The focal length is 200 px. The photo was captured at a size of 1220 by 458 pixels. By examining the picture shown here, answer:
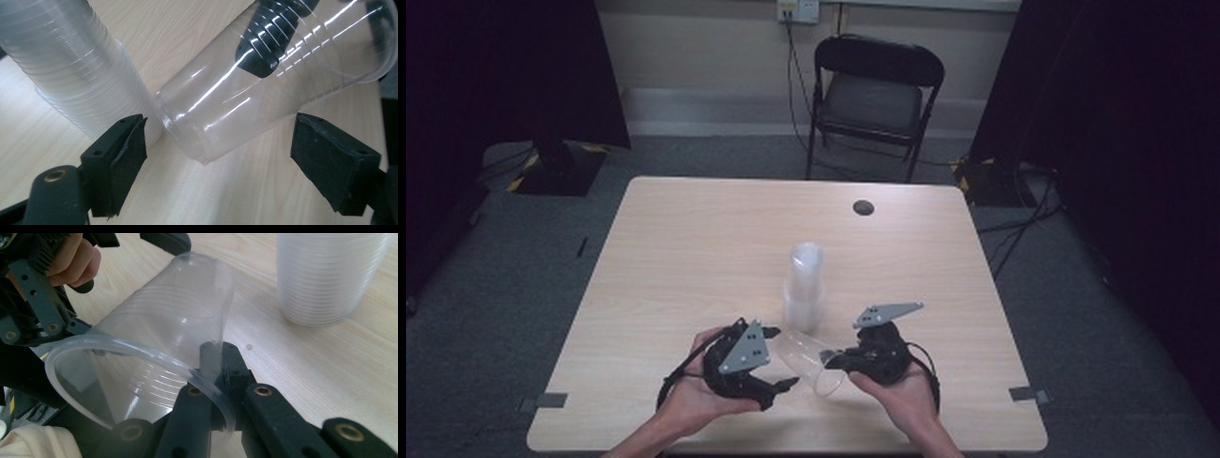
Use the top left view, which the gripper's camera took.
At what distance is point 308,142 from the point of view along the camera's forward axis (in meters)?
0.087

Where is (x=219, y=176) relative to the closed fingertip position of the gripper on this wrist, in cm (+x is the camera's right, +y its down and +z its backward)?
(0.8, 5.0, -6.8)

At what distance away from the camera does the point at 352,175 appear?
2.58 inches

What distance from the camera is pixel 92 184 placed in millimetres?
66

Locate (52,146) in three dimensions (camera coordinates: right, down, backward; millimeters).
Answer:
(-170, 40, -235)

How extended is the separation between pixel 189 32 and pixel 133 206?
10.56 inches

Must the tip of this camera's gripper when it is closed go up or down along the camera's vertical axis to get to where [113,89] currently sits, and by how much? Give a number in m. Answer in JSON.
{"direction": "up", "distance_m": 0.024}

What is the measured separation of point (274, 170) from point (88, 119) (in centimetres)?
15.9

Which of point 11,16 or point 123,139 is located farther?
point 11,16

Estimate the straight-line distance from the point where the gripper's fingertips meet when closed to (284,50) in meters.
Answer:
0.062

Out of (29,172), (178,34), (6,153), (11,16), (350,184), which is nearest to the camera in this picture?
(350,184)

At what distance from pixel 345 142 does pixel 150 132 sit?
0.165 m

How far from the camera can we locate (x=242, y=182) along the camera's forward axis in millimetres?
175

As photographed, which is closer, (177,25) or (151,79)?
(151,79)

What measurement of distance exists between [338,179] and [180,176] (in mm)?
138

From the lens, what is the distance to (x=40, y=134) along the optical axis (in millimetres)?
251

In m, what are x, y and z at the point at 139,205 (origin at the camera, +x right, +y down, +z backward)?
(-0.053, 0.081, -0.179)

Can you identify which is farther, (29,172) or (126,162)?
(29,172)

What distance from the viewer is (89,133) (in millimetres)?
179

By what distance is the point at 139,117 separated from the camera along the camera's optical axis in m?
0.096

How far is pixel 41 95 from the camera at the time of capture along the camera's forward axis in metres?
0.146

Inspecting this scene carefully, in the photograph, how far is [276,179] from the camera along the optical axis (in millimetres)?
171

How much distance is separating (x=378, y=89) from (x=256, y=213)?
180 mm

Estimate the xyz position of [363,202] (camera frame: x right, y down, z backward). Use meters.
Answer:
(0.056, 0.030, -0.069)

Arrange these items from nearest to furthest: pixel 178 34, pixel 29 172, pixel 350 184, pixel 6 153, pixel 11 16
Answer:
pixel 350 184, pixel 11 16, pixel 29 172, pixel 6 153, pixel 178 34

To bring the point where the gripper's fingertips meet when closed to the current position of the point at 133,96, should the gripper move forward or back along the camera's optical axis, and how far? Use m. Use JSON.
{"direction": "forward", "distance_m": 0.056}

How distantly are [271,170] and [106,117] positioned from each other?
14.4 cm
